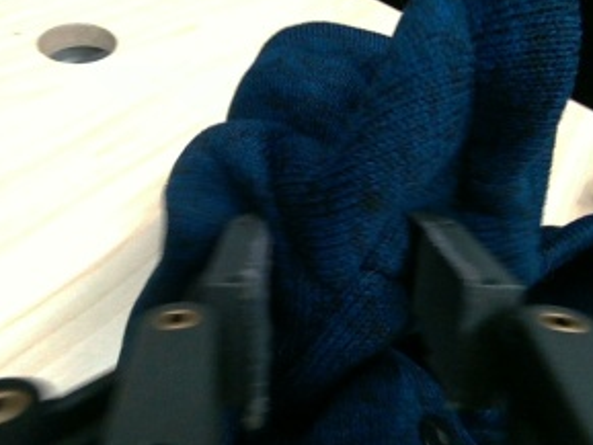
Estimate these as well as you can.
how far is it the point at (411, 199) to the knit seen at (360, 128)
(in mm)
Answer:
20
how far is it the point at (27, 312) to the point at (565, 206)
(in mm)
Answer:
305
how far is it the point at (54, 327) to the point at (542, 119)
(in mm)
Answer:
188
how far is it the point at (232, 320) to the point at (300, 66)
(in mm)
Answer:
81
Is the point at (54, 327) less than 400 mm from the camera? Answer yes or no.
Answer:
Yes.
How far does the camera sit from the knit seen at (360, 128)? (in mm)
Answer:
93
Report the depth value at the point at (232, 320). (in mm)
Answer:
75
